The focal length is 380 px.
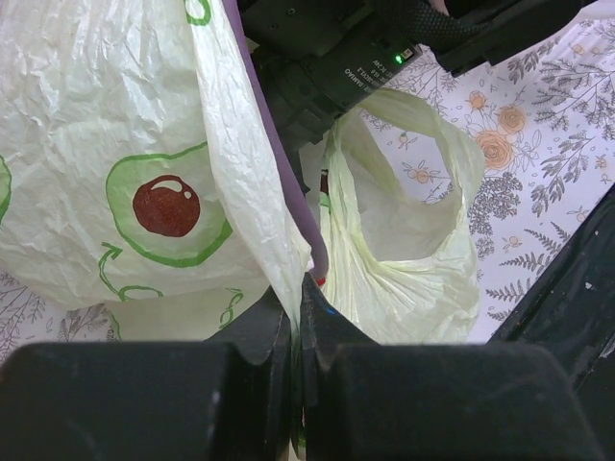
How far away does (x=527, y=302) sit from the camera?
33.6 centimetres

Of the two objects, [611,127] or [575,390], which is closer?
[575,390]

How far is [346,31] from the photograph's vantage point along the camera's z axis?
169 millimetres

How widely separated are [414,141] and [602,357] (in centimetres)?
25.4

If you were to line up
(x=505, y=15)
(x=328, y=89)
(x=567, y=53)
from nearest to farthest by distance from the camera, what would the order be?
1. (x=505, y=15)
2. (x=328, y=89)
3. (x=567, y=53)

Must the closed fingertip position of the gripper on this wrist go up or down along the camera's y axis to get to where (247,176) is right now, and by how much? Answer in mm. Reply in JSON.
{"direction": "up", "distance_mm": 35}

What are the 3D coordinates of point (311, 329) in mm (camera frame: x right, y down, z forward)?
(3, 22, 87)

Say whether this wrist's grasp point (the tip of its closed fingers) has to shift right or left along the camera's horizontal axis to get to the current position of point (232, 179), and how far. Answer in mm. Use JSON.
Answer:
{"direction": "left", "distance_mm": 18}

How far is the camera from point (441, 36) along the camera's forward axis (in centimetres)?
15.6

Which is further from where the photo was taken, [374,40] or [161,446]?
[374,40]

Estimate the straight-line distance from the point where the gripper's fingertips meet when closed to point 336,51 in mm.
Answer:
112

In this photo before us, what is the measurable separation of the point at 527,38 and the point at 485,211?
0.710 feet

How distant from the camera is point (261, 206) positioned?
0.109 meters

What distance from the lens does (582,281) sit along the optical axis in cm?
34.3

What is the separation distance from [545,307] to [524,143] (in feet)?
0.524

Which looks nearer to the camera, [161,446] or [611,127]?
[161,446]

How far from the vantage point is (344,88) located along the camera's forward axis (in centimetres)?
19.9

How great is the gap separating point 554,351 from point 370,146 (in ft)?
0.795

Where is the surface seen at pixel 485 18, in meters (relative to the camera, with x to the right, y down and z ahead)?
(0.075, -0.087, 0.150)

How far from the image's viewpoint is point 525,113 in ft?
1.237

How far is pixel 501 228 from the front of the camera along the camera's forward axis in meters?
0.349

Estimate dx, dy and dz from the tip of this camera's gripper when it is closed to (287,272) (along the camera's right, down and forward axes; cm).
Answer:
(-0.2, -0.7, -4.0)

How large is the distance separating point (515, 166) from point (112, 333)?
1.318 ft

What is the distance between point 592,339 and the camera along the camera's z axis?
1.084 ft

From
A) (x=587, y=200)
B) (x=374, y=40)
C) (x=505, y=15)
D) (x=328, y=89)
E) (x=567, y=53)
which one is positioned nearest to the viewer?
(x=505, y=15)

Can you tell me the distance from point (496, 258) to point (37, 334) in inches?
15.95

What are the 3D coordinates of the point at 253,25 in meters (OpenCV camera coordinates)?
(-0.019, -0.086, 0.153)
